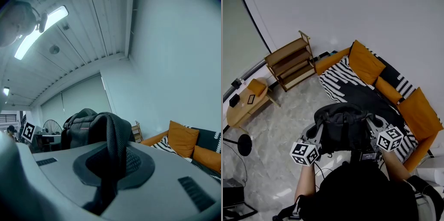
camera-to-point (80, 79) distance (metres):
2.09
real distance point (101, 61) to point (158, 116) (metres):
2.22
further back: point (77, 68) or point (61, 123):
point (61, 123)
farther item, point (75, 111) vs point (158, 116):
point (75, 111)
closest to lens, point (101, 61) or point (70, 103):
point (101, 61)
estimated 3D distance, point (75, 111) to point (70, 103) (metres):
0.36
